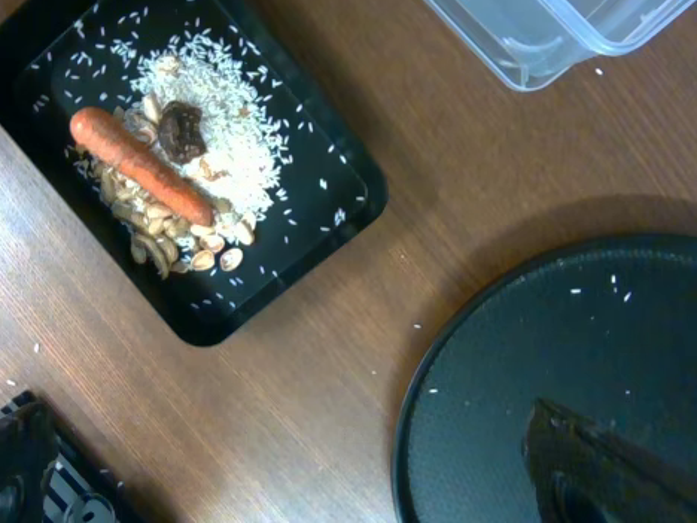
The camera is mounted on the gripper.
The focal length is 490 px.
### Give the horizontal offset in the image from the fingertips to the black tray near (21, 61).
A: right 20.7 cm
B: left 20.7 cm
B

### How big a vertical shift, in the tool frame, aims the gripper at the black tray near (21, 61)?
A: up 4.4 cm
B: down 4.4 cm
A

### Distance of the black tray near (21, 61) from the lens?
A: 12.3 cm
B: 36.5 cm
C: 21.2 cm
D: 7.2 cm
B

